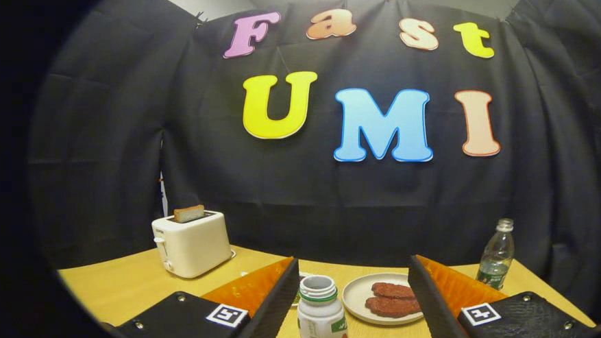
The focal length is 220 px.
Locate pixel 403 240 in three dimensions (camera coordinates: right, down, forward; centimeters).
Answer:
(32.8, 27.6, 64.9)

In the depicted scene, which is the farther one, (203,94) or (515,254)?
(203,94)

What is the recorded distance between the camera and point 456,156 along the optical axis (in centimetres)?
61.1

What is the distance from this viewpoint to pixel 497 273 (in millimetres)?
226

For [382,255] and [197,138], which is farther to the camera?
[197,138]

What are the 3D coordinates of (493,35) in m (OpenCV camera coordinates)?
(0.817, -0.746, 0.557)

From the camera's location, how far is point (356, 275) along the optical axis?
1.568 feet

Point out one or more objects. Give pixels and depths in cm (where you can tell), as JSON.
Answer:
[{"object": "clear plastic bottle", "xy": [497, 256]}, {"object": "white toaster", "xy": [190, 243], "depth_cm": 49.6}, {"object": "small white bottle", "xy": [323, 326]}, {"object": "white plate", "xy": [359, 299], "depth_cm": 35.0}]

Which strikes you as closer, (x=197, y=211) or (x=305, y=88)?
(x=197, y=211)

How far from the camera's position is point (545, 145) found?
1.451 ft

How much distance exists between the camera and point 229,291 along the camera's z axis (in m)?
0.092

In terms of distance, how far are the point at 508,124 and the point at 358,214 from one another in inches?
26.97

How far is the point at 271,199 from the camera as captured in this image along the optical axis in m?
0.783

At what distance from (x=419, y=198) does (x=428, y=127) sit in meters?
0.275

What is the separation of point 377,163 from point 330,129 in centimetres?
20.4

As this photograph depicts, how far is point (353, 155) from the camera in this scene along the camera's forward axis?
0.713 m

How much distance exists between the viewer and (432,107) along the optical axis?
25.39 inches

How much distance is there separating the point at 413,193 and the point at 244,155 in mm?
611
